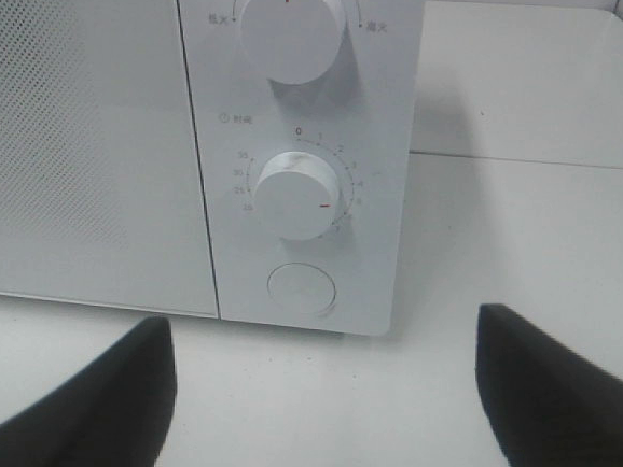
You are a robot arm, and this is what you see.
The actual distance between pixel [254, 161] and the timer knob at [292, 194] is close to 1.0 inches.
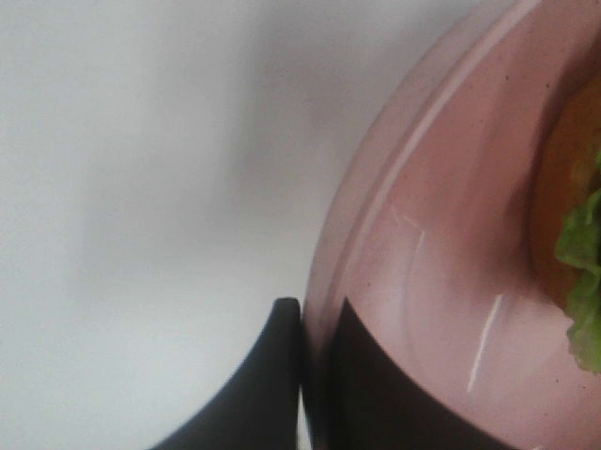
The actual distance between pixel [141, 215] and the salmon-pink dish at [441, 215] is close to 4.5 inches.
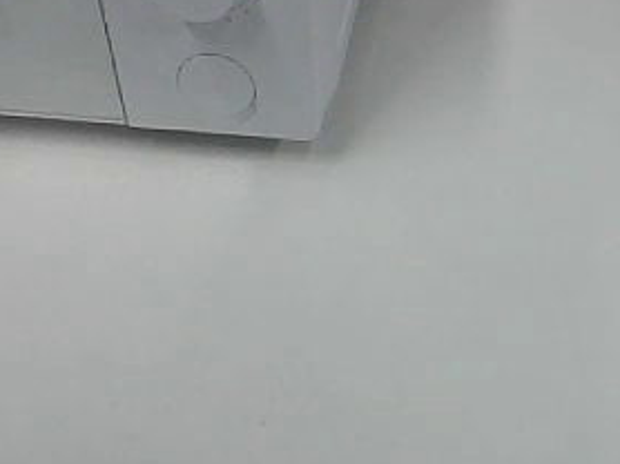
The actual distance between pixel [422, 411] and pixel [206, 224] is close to 5.6 inches.
